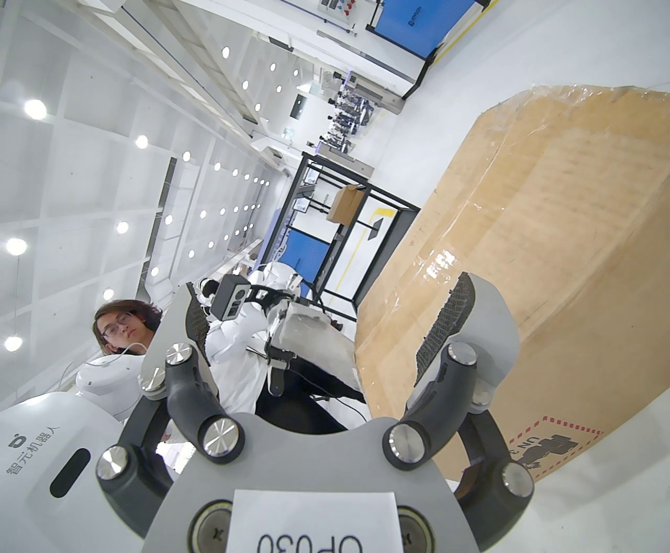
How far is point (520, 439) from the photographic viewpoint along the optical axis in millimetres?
167

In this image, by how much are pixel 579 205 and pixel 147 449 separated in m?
0.23

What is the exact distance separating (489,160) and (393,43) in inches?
173.32

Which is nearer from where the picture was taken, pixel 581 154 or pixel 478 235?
pixel 581 154

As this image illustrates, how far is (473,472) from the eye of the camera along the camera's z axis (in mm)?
65

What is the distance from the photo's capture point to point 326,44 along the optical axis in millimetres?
3352

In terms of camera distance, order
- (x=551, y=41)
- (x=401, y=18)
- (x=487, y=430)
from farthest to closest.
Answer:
(x=401, y=18) → (x=551, y=41) → (x=487, y=430)

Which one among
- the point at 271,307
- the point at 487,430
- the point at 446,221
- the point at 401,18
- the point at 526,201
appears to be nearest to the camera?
the point at 487,430

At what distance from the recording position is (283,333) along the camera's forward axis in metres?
0.38

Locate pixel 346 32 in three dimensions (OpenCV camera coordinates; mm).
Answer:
(347, -3193, 3261)

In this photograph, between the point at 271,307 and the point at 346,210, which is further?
the point at 346,210

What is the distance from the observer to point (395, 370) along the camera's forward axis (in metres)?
0.25

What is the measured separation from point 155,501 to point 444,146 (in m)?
2.55

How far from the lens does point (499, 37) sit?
1.81 metres

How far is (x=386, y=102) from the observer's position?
3892 mm

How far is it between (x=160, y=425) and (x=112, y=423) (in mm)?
481

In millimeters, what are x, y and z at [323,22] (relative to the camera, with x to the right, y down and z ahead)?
(26, -3267, 3188)

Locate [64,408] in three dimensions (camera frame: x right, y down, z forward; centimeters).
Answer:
(-40.6, 22.6, 36.8)

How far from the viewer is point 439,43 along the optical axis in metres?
3.02

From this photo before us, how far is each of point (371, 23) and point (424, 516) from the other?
461.5 centimetres

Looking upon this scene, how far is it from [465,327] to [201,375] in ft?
0.28

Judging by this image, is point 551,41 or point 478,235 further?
point 551,41

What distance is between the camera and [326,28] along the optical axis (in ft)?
10.54
